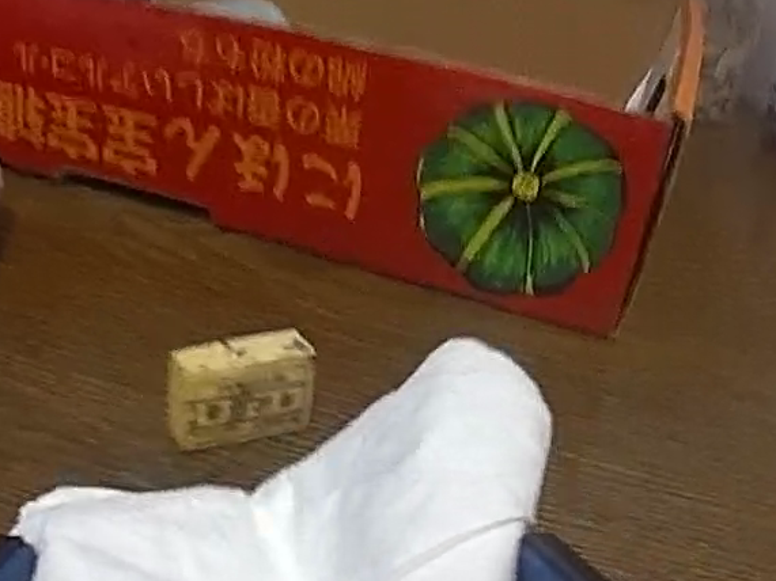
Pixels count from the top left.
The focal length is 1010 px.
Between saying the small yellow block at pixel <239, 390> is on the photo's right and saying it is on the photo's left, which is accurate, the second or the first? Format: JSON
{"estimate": "the second"}
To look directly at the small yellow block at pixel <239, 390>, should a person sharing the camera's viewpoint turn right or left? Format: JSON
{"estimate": "left"}
